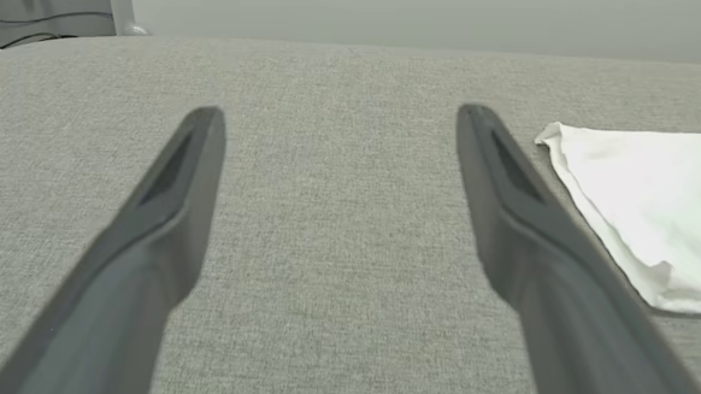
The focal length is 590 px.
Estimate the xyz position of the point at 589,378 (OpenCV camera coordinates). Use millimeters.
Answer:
(24, 18, 66)

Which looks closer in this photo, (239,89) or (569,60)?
(239,89)

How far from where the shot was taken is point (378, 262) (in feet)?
0.907

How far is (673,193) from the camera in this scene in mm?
308

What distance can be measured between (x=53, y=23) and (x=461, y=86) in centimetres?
121.2

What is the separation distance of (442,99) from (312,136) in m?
0.094

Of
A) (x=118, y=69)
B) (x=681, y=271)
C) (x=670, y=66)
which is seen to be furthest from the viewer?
(x=670, y=66)

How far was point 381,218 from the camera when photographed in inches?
11.68

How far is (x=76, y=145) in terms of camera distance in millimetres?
337

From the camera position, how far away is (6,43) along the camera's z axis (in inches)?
47.27

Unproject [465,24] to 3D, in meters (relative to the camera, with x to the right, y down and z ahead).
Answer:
(0.135, -0.201, 0.672)

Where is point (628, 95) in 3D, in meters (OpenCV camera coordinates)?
(0.187, -0.069, 0.401)

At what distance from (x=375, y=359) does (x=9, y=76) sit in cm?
34.7

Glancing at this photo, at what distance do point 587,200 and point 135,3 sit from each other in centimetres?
60.9

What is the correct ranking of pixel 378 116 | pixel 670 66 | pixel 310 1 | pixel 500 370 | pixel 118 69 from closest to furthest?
1. pixel 500 370
2. pixel 378 116
3. pixel 118 69
4. pixel 670 66
5. pixel 310 1

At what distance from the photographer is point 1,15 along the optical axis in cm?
129.9

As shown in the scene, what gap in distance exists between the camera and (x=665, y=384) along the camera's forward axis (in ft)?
0.206

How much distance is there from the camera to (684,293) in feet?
0.859

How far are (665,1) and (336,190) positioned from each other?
517mm

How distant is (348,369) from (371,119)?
0.164 meters

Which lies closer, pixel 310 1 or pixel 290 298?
pixel 290 298

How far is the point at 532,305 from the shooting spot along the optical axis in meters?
0.080

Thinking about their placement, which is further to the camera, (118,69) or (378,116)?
(118,69)
